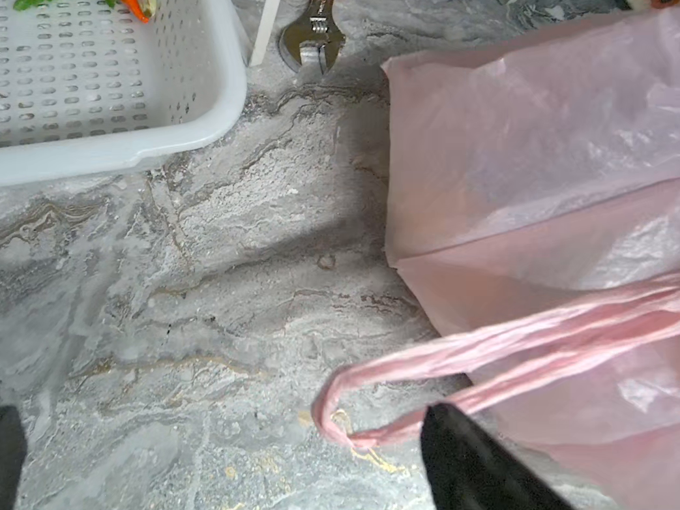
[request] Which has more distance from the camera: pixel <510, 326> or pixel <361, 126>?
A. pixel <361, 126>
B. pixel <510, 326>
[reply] A.
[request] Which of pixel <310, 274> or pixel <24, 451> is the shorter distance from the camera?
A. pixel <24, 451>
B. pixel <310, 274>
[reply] A.
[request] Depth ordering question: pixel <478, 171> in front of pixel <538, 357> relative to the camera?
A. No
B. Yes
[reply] A.
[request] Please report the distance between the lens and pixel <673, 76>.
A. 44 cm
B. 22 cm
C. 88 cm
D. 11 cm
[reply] B.
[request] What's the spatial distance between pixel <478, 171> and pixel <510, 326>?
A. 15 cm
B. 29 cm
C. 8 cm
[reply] C.
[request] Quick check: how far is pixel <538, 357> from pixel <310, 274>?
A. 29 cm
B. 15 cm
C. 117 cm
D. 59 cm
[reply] B.
